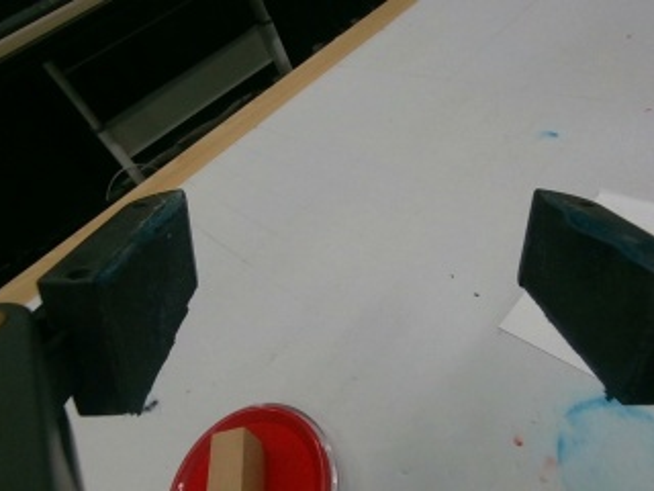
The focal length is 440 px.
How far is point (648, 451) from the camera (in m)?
0.163
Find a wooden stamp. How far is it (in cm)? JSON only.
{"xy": [238, 463], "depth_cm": 17.3}
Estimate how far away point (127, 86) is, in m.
1.547
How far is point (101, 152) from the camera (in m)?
1.591
